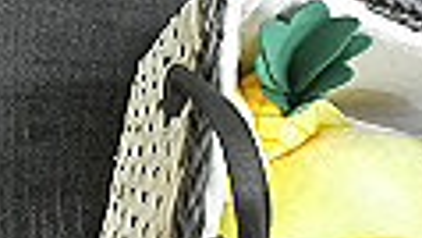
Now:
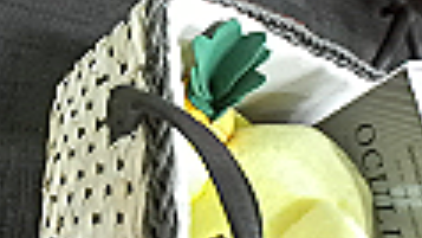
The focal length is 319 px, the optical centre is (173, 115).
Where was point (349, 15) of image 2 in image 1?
out of view
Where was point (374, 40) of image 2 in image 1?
out of view
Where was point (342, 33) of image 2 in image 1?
out of view
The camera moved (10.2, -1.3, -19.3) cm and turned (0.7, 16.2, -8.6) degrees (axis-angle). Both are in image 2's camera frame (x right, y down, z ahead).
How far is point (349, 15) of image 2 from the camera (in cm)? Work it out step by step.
Match in image 1: out of view, so can't triangulate
Estimated depth ≈ 113.4 cm
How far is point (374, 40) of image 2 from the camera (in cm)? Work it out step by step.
Match in image 1: out of view, so can't triangulate
Estimated depth ≈ 122.5 cm
